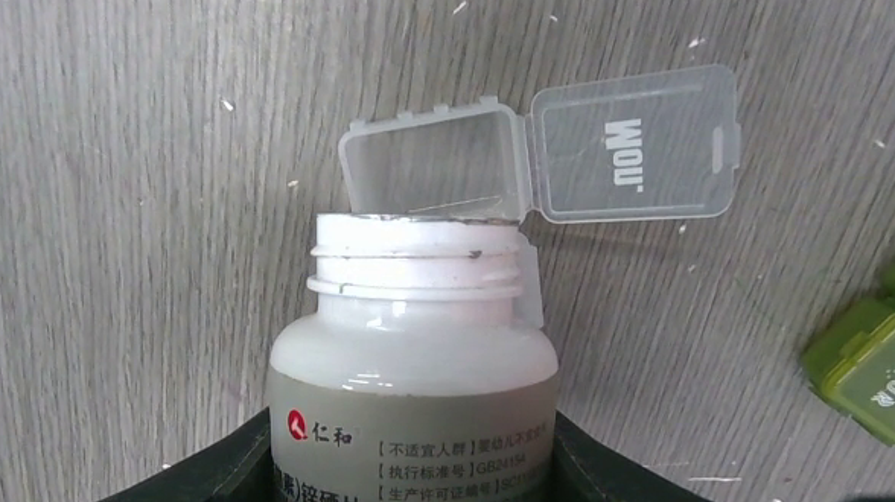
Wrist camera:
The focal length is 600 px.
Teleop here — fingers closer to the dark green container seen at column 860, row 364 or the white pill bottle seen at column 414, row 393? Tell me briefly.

The white pill bottle.

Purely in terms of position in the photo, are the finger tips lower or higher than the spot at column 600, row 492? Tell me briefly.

In the photo, the finger tips appear higher than the spot at column 600, row 492.

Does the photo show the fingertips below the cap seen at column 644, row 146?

Yes.

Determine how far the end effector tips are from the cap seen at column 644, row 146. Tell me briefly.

The gap is 0.078 m.

